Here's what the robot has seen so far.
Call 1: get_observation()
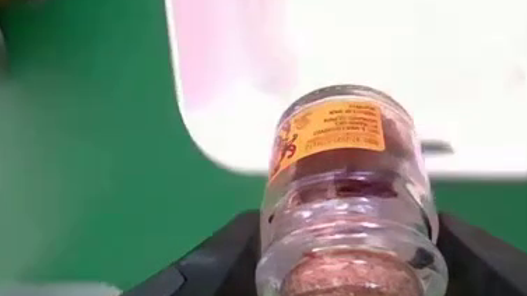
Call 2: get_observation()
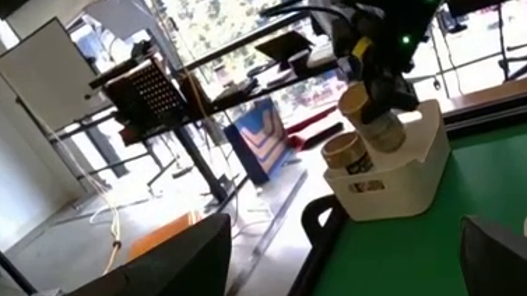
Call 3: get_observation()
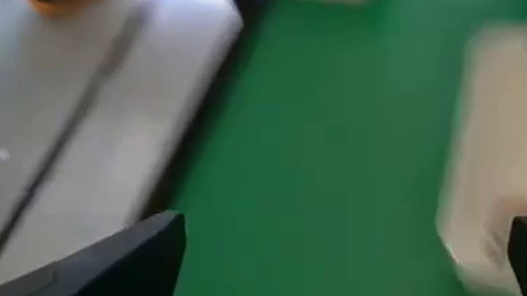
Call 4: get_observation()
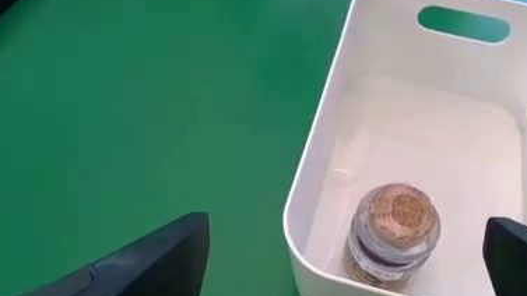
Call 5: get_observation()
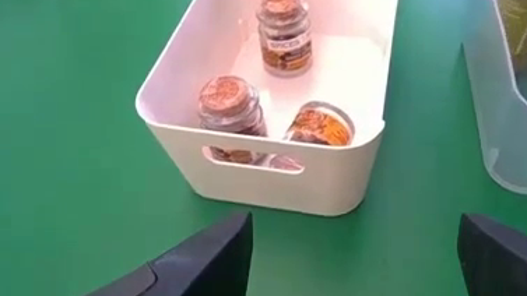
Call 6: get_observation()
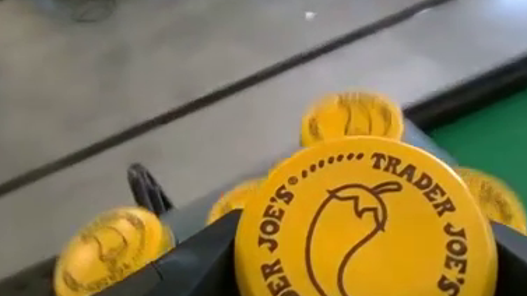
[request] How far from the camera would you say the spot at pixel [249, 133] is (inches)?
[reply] Measured from the camera, the spot at pixel [249, 133] is 64.7 inches away.
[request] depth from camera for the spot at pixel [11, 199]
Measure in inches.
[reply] The depth of the spot at pixel [11, 199] is 67.1 inches.
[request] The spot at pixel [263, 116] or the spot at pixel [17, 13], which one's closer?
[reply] Comparing how far the spot at pixel [17, 13] and the spot at pixel [263, 116] are from the camera, the nearer is the spot at pixel [263, 116].
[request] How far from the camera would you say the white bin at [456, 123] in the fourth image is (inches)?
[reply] The white bin at [456, 123] in the fourth image is at a depth of 12.0 inches.
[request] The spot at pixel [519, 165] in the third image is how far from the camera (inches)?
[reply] The spot at pixel [519, 165] in the third image appears at a camera distance of 14.2 inches.
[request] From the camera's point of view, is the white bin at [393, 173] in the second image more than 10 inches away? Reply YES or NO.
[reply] YES
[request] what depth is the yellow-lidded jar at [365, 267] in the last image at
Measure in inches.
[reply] The distance between the lens and the yellow-lidded jar at [365, 267] in the last image is 2.9 inches.
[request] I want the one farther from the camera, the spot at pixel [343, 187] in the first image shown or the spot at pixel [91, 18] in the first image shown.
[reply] Of the spot at pixel [343, 187] in the first image shown and the spot at pixel [91, 18] in the first image shown, the camera is farther from the spot at pixel [91, 18] in the first image shown.
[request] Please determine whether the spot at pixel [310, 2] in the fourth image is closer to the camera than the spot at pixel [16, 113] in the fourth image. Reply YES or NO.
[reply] NO
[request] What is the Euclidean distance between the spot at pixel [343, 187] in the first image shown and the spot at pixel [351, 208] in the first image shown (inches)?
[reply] The Euclidean distance from the spot at pixel [343, 187] in the first image shown to the spot at pixel [351, 208] in the first image shown measures 0.2 inches.
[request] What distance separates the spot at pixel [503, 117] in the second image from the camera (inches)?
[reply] The spot at pixel [503, 117] in the second image is at a depth of 25.9 inches.
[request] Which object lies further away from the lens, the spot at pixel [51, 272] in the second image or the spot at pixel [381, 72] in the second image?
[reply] Measured from the camera, the farther of the spot at pixel [51, 272] in the second image and the spot at pixel [381, 72] in the second image is the spot at pixel [51, 272] in the second image.
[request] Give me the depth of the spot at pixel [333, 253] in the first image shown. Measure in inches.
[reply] Relative to the camera, the spot at pixel [333, 253] in the first image shown sits at a depth of 3.1 inches.
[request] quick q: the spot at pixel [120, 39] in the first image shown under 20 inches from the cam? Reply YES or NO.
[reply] YES
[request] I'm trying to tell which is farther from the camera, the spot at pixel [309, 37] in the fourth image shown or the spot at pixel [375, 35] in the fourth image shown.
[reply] Out of the spot at pixel [309, 37] in the fourth image shown and the spot at pixel [375, 35] in the fourth image shown, the one further from the camera is the spot at pixel [309, 37] in the fourth image shown.
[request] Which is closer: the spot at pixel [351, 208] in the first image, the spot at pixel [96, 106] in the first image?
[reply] Comparing the spot at pixel [351, 208] in the first image and the spot at pixel [96, 106] in the first image, the smaller distance from the camera belongs to the spot at pixel [351, 208] in the first image.
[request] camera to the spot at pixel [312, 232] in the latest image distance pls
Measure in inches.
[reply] Seen from the camera, the spot at pixel [312, 232] in the latest image lies at a depth of 3.1 inches.
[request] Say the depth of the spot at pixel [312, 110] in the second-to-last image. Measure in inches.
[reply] The distance from the camera to the spot at pixel [312, 110] in the second-to-last image is 11.3 inches.
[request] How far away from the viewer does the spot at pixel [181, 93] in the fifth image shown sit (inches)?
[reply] The spot at pixel [181, 93] in the fifth image shown sits 11.8 inches from the camera.
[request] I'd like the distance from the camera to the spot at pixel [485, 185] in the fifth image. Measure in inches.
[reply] The distance between the lens and the spot at pixel [485, 185] in the fifth image is 11.5 inches.
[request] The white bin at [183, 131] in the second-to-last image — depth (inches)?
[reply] Seen from the camera, the white bin at [183, 131] in the second-to-last image lies at a depth of 9.5 inches.
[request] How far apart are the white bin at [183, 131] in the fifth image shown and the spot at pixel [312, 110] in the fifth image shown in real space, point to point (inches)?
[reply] The Euclidean distance from the white bin at [183, 131] in the fifth image shown to the spot at pixel [312, 110] in the fifth image shown measures 3.4 inches.
